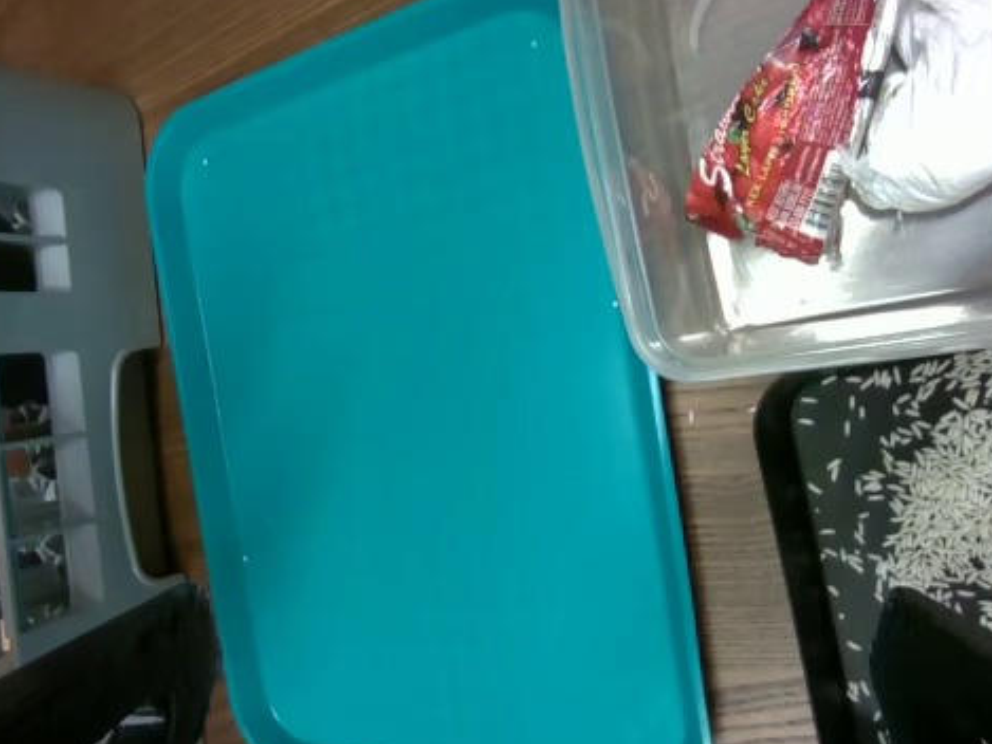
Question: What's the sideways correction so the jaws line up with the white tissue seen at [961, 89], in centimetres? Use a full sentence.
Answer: Compared with the fingertips, the white tissue seen at [961, 89] sits off to the side by 13.7 centimetres to the right.

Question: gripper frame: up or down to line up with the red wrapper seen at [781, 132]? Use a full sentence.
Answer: In the end effector's frame, the vertical direction toward the red wrapper seen at [781, 132] is up.

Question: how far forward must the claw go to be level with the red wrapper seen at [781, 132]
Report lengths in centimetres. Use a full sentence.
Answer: In the pointing direction, the distance still to close between the jaws and the red wrapper seen at [781, 132] is 20.9 centimetres.

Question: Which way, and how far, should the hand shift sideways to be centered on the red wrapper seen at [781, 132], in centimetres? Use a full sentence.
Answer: Relative to the jaws, the side-to-side position of the red wrapper seen at [781, 132] is 9.1 centimetres to the right.

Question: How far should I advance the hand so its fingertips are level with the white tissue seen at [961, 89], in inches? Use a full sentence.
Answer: Looking down the gripper's axis, the fingertips are behind the white tissue seen at [961, 89] by 6.7 inches.

